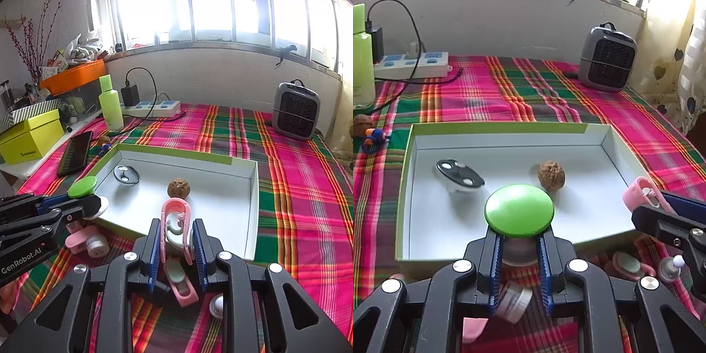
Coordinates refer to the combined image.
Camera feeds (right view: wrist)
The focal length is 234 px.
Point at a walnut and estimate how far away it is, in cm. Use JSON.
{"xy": [552, 174], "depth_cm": 22.0}
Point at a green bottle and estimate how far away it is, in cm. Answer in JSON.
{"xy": [357, 63], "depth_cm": 24.2}
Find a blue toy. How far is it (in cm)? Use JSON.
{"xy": [374, 138], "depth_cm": 22.3}
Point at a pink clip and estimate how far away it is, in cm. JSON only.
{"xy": [636, 193], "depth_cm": 14.2}
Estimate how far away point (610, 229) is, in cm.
20.9
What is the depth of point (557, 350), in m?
0.124
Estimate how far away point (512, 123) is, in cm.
24.9
